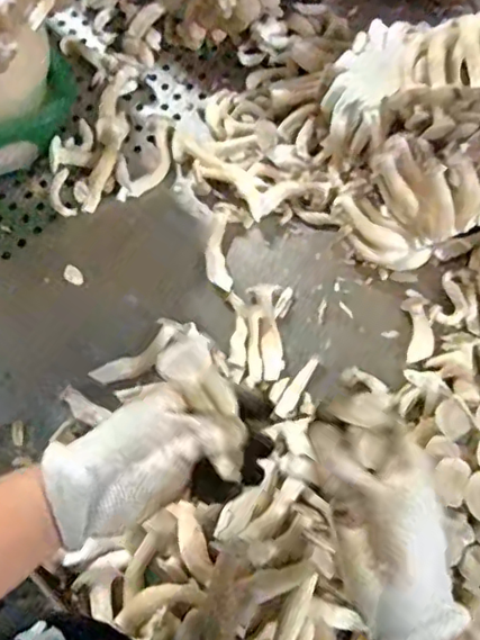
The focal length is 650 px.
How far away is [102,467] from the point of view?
0.375 m

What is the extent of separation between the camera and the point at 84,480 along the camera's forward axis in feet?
1.217

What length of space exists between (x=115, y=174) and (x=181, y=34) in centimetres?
20.7

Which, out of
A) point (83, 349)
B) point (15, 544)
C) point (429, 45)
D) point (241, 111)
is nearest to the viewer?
point (15, 544)

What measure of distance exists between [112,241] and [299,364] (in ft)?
0.754

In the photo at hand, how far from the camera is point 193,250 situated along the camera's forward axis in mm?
648

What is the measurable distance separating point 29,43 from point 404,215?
15.10 inches

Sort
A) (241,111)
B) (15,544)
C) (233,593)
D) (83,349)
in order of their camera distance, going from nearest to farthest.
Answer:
(15,544) < (233,593) < (83,349) < (241,111)

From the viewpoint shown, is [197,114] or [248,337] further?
[197,114]

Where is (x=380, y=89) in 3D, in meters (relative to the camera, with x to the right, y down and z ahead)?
(0.132, -0.218, 0.601)

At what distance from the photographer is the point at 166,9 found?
74.0cm

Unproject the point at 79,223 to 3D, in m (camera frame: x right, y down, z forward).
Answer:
(-0.169, -0.102, 0.668)

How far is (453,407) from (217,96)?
16.63 inches

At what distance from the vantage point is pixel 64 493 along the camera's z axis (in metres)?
0.368

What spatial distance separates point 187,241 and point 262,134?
0.461 ft

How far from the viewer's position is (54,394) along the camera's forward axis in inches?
23.61

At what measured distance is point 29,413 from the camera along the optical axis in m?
0.593

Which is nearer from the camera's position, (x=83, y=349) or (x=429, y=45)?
(x=429, y=45)

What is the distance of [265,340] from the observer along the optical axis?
612mm

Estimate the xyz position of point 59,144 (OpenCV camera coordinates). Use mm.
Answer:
(-195, -189, 678)

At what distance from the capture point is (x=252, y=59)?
2.396ft

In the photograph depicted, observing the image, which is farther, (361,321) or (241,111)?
(241,111)

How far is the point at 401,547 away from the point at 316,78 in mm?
513
